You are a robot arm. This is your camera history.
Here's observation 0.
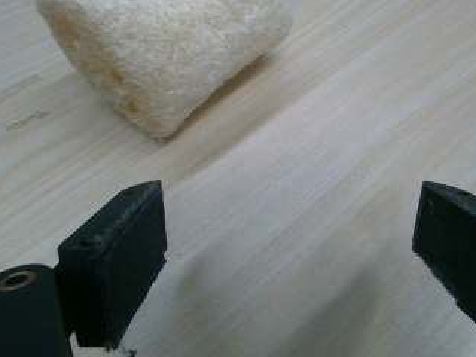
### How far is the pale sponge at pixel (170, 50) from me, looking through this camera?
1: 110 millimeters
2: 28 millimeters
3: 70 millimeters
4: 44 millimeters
1

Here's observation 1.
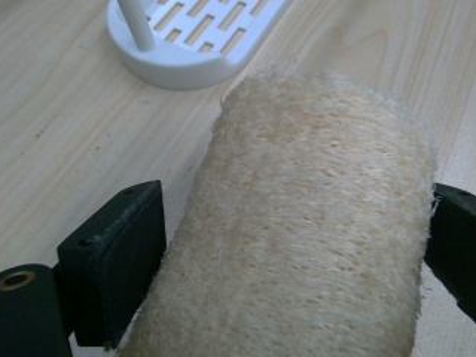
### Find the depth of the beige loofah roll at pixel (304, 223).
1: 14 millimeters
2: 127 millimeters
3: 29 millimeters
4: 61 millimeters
4

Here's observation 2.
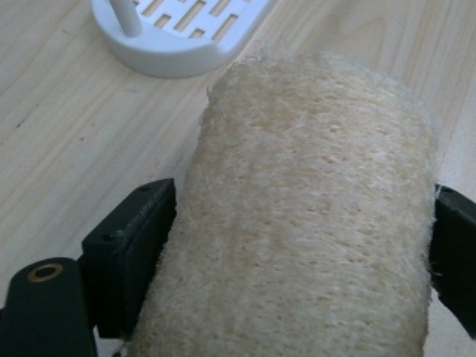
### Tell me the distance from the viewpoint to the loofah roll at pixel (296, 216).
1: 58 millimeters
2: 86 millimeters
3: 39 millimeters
1

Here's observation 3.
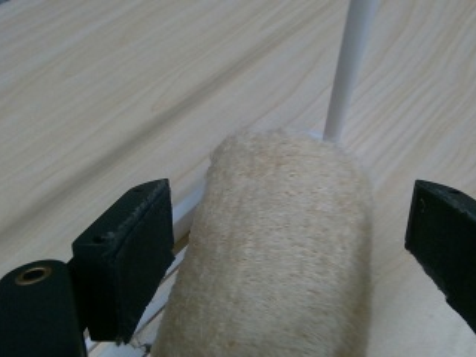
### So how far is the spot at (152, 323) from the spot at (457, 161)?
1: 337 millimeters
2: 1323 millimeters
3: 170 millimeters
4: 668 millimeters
3

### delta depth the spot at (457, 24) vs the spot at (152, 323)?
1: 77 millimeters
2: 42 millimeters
1

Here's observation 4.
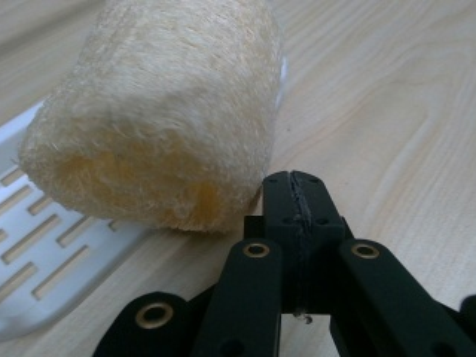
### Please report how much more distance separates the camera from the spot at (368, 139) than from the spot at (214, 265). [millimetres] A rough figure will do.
25 millimeters

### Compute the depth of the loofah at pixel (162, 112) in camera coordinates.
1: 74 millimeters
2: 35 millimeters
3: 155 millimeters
1

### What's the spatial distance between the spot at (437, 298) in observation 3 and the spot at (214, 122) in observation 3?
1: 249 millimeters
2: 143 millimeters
2

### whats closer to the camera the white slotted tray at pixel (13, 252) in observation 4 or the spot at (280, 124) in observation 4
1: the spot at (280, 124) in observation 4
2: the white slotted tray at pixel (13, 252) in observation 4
2

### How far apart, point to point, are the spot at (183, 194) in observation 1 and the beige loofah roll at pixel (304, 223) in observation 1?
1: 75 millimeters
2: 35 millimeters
1

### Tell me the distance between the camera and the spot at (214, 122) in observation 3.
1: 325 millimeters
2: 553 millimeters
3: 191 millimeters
3

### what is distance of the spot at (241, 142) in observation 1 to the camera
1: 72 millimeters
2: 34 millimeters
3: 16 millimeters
1

